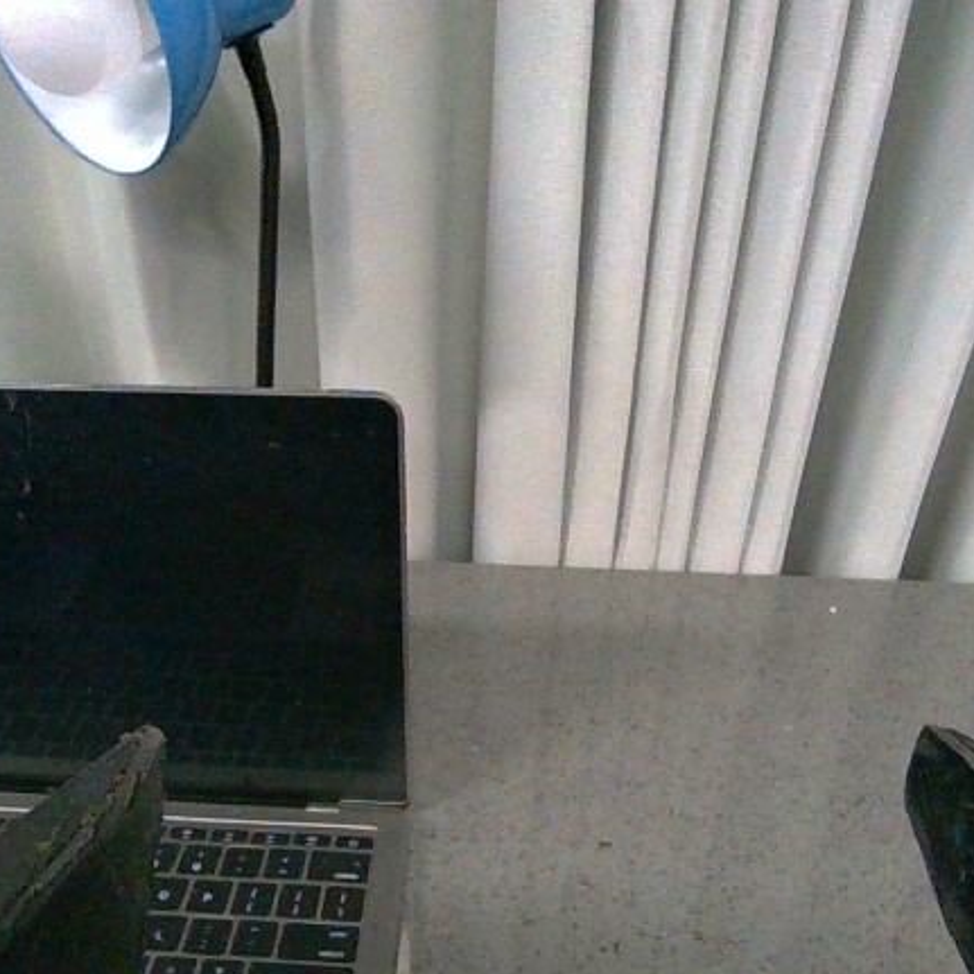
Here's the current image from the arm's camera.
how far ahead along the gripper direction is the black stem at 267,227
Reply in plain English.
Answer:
40.3 centimeters from the fingertips.
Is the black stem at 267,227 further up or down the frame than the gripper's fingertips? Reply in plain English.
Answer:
In the frame, the black stem at 267,227 appears further up.
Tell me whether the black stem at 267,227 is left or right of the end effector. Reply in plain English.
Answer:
Hmm, left.
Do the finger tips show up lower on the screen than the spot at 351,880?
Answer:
No.
